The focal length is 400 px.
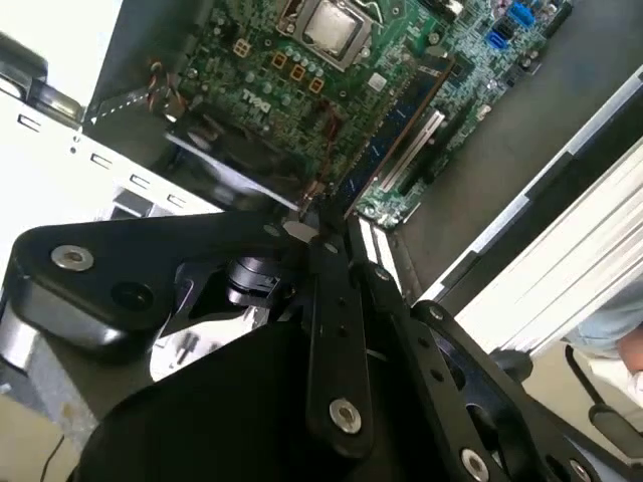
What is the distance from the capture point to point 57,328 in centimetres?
6.5

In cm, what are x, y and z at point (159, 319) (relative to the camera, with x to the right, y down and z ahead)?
(-2.8, 1.4, 6.8)

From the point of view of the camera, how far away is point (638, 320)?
2.278 ft

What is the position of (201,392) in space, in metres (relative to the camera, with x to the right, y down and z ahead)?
(-0.019, 0.025, 0.064)

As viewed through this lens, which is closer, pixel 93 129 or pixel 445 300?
pixel 93 129

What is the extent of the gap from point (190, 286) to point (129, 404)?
0.037 m

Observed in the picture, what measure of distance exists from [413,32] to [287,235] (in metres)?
0.284

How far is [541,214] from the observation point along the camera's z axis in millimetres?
236

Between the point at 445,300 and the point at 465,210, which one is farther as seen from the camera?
the point at 465,210

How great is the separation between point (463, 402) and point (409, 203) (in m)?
0.337

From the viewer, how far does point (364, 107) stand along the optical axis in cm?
35.6

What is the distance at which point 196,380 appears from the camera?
0.217 feet

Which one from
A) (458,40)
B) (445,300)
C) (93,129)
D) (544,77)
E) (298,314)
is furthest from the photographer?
(458,40)

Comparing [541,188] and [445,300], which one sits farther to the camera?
[445,300]

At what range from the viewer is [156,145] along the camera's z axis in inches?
9.90

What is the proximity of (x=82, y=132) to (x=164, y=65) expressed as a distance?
12.2 cm

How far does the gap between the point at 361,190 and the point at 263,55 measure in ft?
0.764

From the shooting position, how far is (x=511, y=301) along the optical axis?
48.4cm

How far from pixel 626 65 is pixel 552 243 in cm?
24.3

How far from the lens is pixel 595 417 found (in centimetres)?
91.0

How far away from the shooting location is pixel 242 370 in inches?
2.85

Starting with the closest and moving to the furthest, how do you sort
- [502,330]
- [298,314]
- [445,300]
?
[298,314]
[445,300]
[502,330]

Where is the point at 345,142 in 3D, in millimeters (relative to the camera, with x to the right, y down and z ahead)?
(23, -92, 371)
